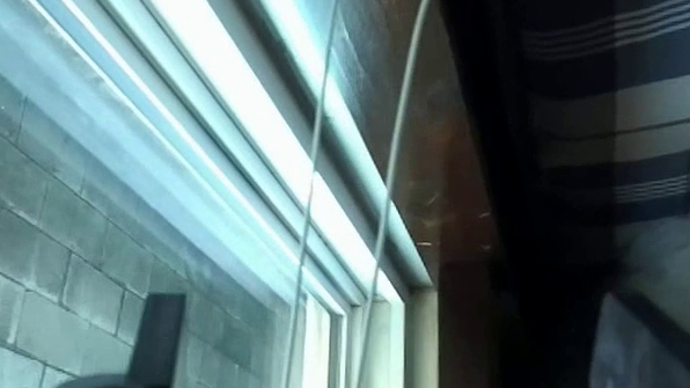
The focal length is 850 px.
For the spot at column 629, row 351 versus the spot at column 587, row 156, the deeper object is the spot at column 587, row 156.
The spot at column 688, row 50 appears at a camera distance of 80.3 cm.
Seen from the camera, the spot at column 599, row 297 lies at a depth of 134.9 cm.
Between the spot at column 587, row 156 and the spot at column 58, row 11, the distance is 70.7 cm.
